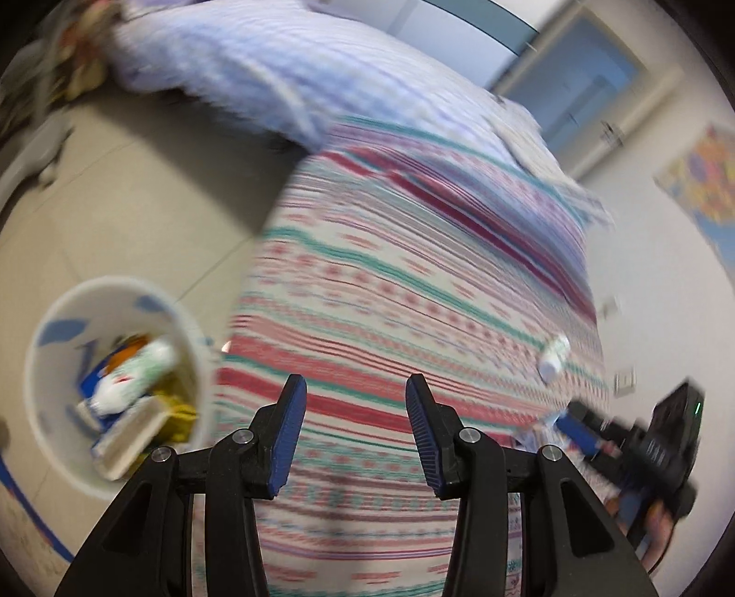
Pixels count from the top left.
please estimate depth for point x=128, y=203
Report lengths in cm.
51.7
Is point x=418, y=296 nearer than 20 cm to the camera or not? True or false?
false
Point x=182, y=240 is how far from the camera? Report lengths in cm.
55.7
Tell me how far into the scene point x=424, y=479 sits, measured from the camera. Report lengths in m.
0.215
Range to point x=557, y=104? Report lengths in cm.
243.3
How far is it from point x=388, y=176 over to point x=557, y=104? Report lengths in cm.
395.5
